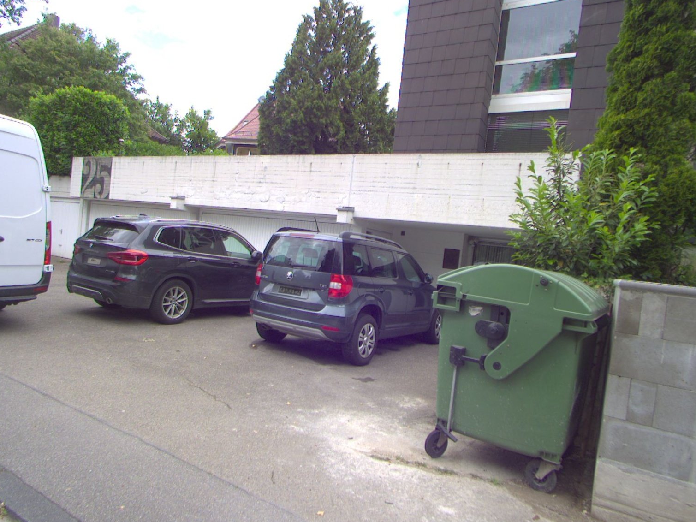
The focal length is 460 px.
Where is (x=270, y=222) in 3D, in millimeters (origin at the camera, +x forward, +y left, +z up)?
(11804, 2039, 960)

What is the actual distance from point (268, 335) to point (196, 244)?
89.3 inches

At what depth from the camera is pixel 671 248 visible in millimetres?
4375

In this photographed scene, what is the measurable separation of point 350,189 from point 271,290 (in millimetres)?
4424

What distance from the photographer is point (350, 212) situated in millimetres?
9746

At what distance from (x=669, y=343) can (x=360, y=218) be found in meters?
7.44

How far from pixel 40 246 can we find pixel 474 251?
919cm

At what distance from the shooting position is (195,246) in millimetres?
7642

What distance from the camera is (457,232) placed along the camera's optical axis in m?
10.8

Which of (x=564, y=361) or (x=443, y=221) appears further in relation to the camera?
(x=443, y=221)

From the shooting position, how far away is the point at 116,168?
14.1 meters

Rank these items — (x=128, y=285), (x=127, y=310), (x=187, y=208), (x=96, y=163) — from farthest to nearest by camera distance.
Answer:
(x=96, y=163) → (x=187, y=208) → (x=127, y=310) → (x=128, y=285)

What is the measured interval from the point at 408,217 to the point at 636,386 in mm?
6767

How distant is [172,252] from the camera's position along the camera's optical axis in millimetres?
7183

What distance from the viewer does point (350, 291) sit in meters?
5.66

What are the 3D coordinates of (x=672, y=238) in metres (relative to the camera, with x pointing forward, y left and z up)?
(4.38, -3.03, 0.20)

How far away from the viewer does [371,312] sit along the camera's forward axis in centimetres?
636

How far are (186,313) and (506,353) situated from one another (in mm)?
5652

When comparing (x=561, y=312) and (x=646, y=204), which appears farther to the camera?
(x=646, y=204)

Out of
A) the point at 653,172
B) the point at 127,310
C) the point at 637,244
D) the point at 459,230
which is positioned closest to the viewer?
the point at 637,244

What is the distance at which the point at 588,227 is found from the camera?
4.02 m

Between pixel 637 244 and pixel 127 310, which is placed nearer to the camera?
pixel 637 244

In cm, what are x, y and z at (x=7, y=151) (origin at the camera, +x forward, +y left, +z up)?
(547, 419, 129)
